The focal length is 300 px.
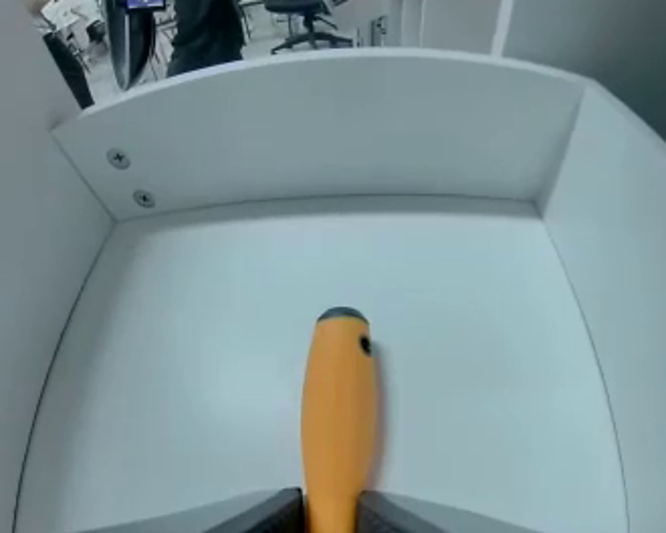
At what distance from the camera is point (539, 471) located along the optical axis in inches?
3.45

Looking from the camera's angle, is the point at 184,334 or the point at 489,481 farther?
the point at 184,334

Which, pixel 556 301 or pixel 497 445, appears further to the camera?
pixel 556 301

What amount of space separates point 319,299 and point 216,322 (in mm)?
52

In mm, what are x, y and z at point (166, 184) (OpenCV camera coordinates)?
(-99, -53, 176)

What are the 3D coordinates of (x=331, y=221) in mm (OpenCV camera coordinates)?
(-1, -26, 179)

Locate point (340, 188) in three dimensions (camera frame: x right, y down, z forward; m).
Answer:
(0.004, -0.044, 0.177)

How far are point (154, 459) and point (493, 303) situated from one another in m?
0.17

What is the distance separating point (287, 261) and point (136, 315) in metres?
0.09

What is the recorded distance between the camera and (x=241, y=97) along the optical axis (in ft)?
0.46

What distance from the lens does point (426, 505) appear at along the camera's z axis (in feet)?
0.29

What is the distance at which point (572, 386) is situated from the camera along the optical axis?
0.11 metres

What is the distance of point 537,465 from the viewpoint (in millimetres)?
90

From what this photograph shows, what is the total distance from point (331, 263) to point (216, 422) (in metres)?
0.10

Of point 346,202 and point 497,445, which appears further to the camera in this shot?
point 346,202

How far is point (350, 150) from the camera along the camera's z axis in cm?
16.0

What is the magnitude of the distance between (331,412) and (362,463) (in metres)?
0.02

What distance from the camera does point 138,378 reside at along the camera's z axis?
12.7 centimetres

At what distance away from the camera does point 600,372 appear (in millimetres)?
106

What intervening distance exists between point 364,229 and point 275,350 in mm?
85

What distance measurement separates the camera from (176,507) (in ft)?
0.29
